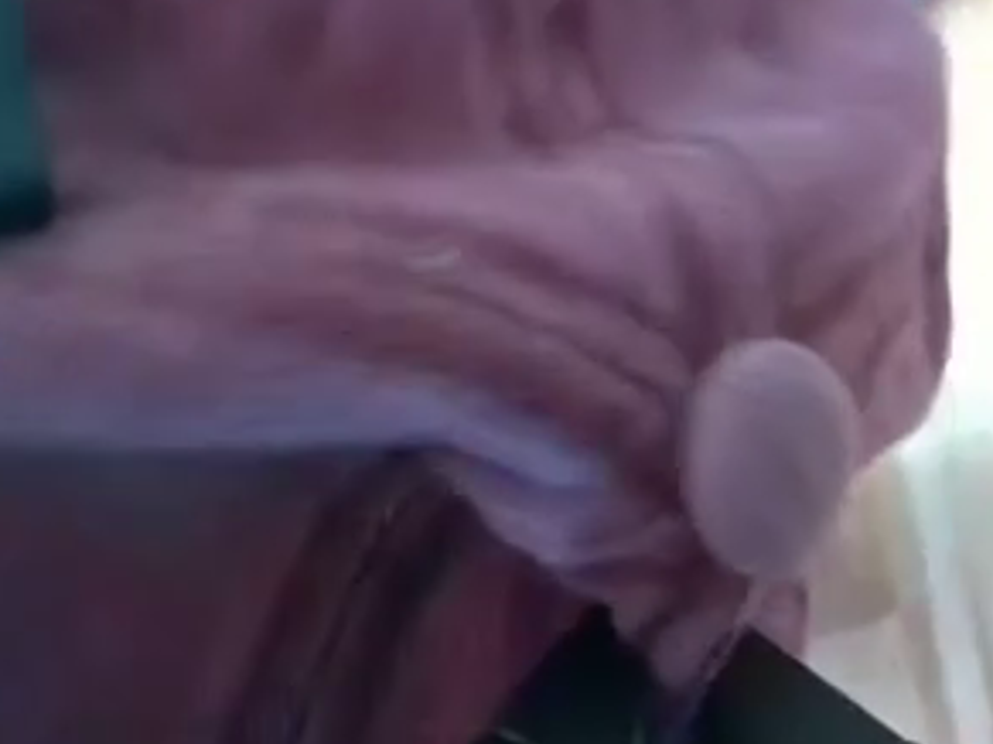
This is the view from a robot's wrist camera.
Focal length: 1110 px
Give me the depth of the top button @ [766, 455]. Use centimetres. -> I'd estimate 8.6 centimetres.
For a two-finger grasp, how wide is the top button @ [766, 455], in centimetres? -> Looks like 1.3 centimetres.
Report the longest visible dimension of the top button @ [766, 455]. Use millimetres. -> Approximately 20 millimetres.
